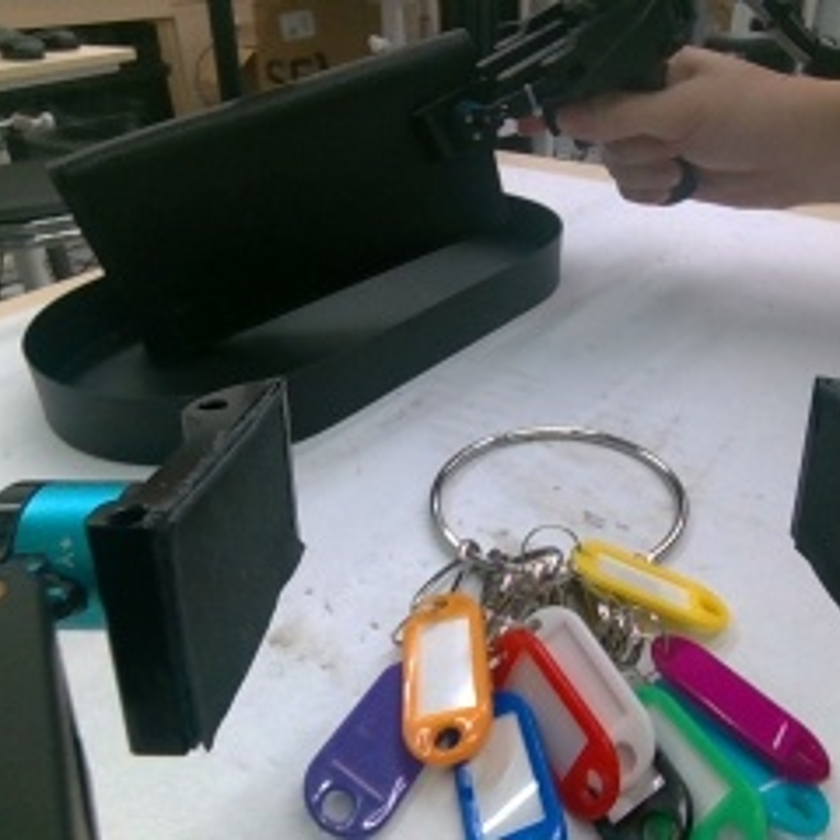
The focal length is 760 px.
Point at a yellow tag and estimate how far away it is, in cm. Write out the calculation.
Position in the image: (610, 568)
Endpoints: (580, 553), (725, 622)
Size in the image = √((725 - 580)² + (622 - 553)²) = 161 px
True size ≈ 4.5 cm
Depth = focal length · true size / size in the image = 760 · 4.5 / 161 = 21.2 cm
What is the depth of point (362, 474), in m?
0.283
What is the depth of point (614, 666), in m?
0.190
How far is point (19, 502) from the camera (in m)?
0.080
